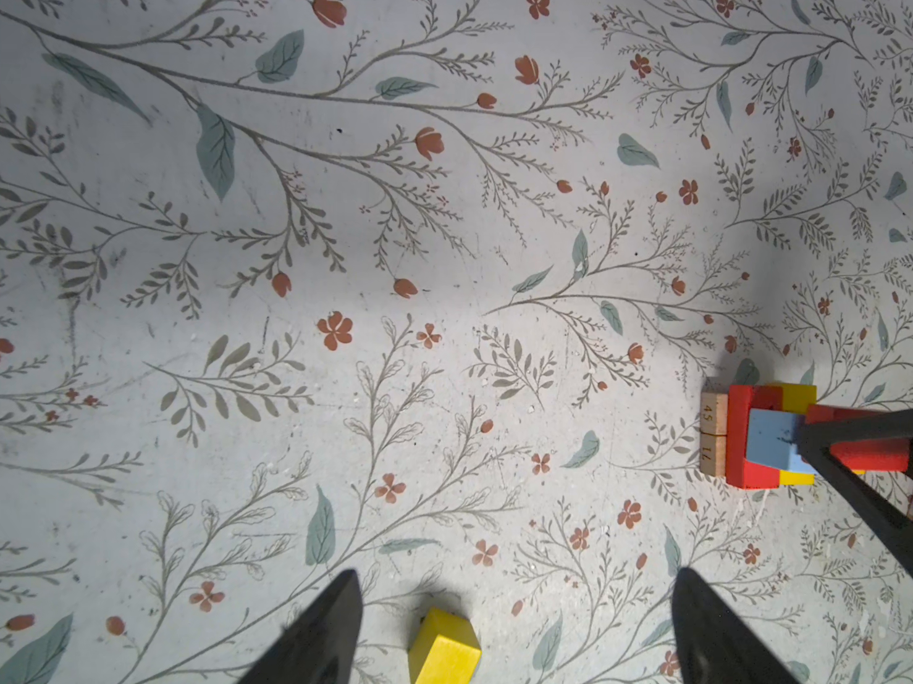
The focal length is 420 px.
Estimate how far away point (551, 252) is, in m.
0.25
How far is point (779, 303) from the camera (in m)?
0.30
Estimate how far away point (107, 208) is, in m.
0.18
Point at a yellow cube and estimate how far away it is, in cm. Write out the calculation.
Position in the image: (447, 652)
Edges: (413, 643), (474, 670)
Span in the image = sqrt((474 - 413)^2 + (670 - 643)^2) = 67 px
Real span: about 3.2 cm
Distance = focal length * real span / span in the image = 420 * 3.2 / 67 = 20.1 cm
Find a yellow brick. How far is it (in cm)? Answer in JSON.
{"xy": [797, 392], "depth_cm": 26.9}
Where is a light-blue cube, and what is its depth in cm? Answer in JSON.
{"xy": [772, 449], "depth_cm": 23.6}
